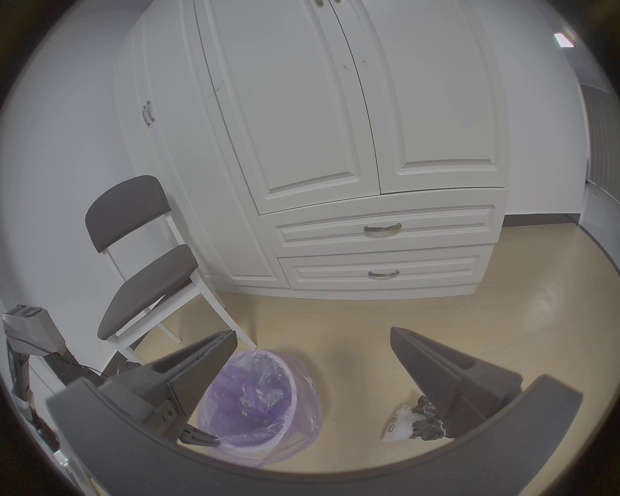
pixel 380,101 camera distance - 30 centimeters
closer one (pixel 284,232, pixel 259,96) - Pixel 259,96
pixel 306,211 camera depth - 51 centimeters
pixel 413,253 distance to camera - 49 centimeters
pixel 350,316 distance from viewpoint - 64 centimeters
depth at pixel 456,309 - 50 centimeters
